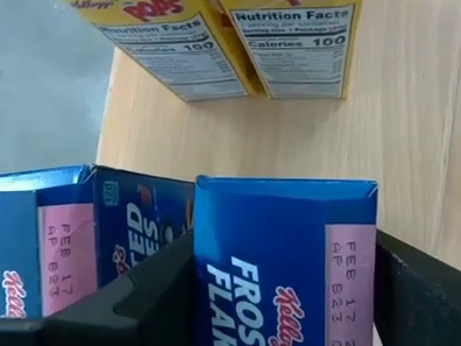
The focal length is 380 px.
Measured at the fingertips, my distance to the blue cereal box near (286, 230) is 34 millimetres.
The horizontal and vertical correction to target the yellow box near (143, 2) is 42 millimetres to the left and 66 millimetres up.
The forward distance from the fingertips along the approach axis to the yellow box near (143, 2) is 21 millimetres.
